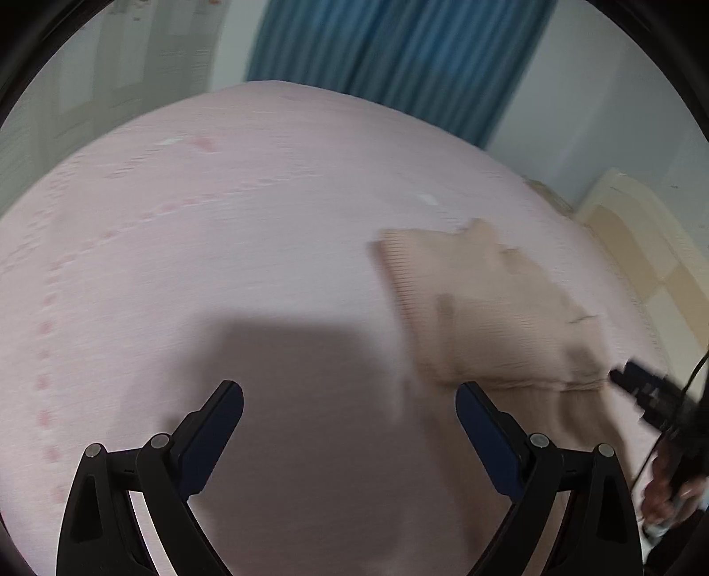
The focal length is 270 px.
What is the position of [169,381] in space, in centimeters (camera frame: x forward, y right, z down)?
(13.2, -10.6, 4.2)

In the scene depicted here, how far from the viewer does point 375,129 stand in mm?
657

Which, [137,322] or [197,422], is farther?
[137,322]

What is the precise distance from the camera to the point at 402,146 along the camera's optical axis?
60.6 centimetres

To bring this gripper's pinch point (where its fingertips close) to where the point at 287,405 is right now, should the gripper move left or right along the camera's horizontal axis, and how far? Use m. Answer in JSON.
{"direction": "left", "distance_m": 0.036}

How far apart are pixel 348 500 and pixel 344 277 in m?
0.170

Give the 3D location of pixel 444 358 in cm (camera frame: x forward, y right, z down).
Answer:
(19.8, 7.1, 3.7)

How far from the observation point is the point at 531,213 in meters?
0.710

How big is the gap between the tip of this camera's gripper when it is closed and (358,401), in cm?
4.3

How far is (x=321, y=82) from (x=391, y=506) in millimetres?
2239

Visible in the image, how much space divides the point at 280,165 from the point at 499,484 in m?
0.399

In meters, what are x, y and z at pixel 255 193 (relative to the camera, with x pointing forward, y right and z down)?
(0.274, -0.106, -0.128)

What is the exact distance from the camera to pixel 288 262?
0.222 meters

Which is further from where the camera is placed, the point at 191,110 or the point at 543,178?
the point at 543,178

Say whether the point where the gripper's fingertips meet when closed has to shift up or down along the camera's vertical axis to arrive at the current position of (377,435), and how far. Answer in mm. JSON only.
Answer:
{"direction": "down", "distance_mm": 42}

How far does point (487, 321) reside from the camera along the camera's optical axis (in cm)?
22.5

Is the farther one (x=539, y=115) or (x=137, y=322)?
(x=539, y=115)

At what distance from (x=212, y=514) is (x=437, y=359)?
0.595 ft

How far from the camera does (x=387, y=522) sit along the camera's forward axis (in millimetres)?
121

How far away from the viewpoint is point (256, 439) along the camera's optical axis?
13.2 centimetres

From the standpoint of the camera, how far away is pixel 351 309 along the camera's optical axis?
0.693 ft

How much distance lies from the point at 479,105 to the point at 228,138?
6.604ft

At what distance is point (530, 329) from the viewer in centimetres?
24.6

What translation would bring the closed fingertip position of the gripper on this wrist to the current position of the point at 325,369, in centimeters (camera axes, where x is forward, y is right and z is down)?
(4.3, -1.6, 0.4)

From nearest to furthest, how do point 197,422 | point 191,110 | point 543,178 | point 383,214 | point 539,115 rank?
point 197,422 → point 383,214 → point 191,110 → point 539,115 → point 543,178

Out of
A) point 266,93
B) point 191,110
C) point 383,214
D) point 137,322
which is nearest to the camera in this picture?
point 137,322

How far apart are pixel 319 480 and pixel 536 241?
2.130 feet
